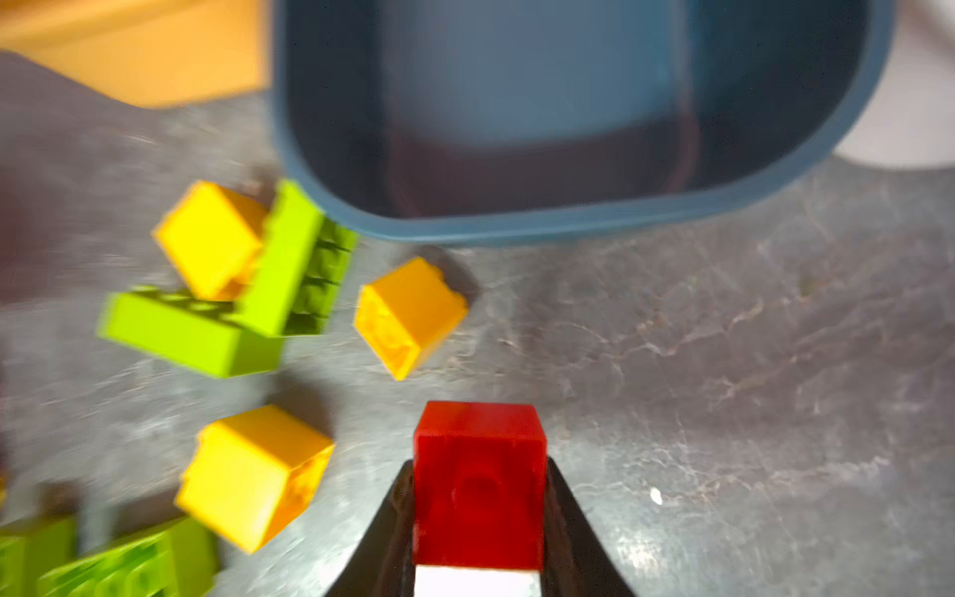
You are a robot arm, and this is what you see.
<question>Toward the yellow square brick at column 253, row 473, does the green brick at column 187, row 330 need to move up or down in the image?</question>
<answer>Down.</answer>
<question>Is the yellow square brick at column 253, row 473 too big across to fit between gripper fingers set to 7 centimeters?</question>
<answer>No.</answer>
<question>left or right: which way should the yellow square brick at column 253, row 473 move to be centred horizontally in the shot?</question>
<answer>Right.</answer>
